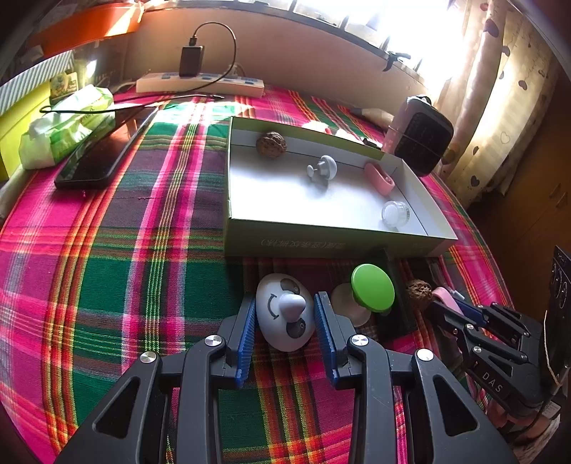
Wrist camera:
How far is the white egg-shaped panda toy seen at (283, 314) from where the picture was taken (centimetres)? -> 10.4 centimetres
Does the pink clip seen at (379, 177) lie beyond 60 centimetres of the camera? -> No
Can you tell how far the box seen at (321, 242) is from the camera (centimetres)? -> 14.1 centimetres
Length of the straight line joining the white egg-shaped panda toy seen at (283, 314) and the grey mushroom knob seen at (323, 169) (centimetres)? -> 16.1 centimetres
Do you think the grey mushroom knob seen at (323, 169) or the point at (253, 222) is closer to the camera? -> The point at (253, 222)
